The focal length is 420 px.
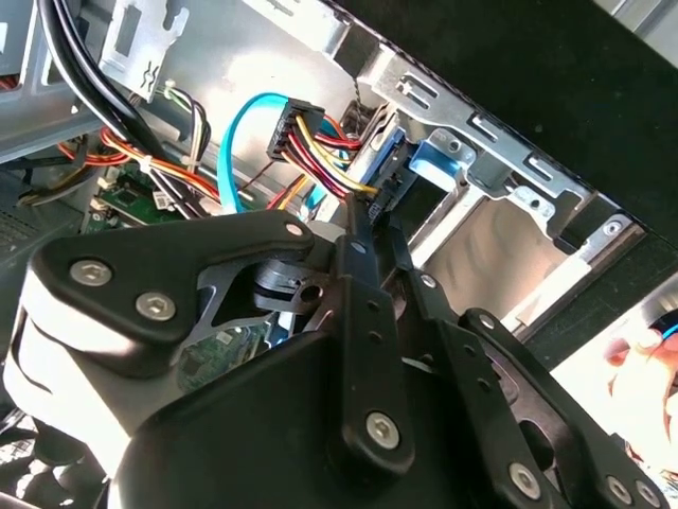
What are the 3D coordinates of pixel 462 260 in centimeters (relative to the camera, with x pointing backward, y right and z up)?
(-28.1, 8.3, -0.6)

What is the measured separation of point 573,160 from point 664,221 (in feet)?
0.117

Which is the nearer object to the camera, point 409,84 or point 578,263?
point 409,84

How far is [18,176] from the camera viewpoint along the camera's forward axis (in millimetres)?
337

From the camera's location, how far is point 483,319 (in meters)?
0.119

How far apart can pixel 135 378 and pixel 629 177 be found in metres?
0.138

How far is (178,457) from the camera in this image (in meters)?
0.055

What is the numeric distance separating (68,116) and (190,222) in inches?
7.90

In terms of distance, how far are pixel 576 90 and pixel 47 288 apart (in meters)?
0.131

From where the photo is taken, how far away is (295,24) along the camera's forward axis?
4.70 inches

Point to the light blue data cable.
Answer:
[225, 161]

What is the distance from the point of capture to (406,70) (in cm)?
12.0

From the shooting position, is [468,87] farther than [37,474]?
No

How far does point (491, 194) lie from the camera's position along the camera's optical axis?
149mm

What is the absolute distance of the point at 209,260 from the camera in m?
0.089

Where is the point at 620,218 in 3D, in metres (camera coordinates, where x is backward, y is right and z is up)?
(-0.135, 0.092, 0.011)

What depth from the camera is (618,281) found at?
139 millimetres

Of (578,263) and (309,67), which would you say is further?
(309,67)
